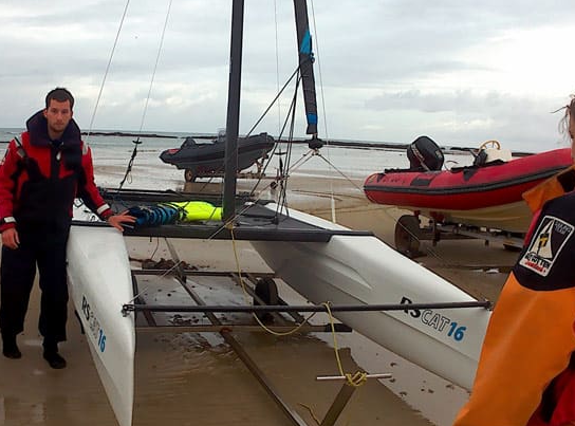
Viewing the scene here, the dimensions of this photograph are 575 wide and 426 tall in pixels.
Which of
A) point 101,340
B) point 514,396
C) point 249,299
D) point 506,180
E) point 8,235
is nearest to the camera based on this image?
point 514,396

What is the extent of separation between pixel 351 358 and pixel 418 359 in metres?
0.68

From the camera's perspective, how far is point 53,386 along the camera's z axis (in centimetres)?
340

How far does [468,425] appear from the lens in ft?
4.86

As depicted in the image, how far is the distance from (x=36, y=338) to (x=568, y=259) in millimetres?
3671

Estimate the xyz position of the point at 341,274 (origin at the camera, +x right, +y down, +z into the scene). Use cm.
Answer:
(36, 42, 435)

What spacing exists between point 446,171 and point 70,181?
211 inches

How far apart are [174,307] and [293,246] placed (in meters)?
1.98

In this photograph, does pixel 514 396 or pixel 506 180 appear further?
pixel 506 180

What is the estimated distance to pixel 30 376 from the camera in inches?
137

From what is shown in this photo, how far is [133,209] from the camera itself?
3.89 meters

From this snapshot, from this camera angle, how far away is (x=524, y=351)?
4.54 ft

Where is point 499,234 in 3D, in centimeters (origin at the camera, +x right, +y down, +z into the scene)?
(253, 25, 794)

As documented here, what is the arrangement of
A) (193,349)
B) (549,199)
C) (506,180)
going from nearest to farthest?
1. (549,199)
2. (193,349)
3. (506,180)

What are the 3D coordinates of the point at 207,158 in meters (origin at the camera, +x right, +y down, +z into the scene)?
(-1.79, -1.22, 13.42)

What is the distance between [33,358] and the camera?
12.3 ft

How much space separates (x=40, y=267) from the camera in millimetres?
3688

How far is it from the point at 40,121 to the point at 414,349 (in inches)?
102

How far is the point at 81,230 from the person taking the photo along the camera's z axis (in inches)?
146

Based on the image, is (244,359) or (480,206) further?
(480,206)

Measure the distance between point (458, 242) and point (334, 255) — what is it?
16.7 ft

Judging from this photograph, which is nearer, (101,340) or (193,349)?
(101,340)

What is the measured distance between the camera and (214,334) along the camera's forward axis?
456cm
